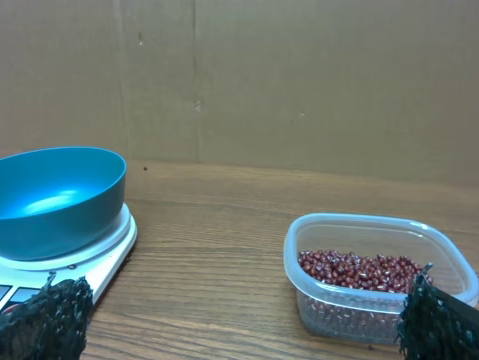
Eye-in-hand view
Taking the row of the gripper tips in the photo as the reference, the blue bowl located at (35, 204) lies above it.
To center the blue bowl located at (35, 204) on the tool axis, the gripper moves 26.6 cm left and 12.1 cm down.
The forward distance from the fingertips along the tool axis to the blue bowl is 27.2 cm.
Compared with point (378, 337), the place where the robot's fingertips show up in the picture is higher.
